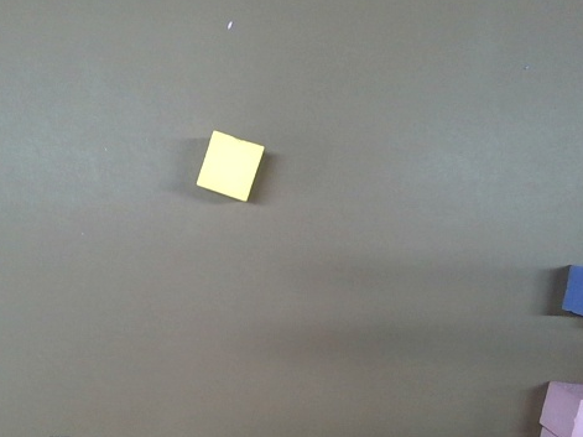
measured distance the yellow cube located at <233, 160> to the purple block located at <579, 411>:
52.4 centimetres
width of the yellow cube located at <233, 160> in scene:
5.9 centimetres
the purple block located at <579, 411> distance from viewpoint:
59.1 centimetres
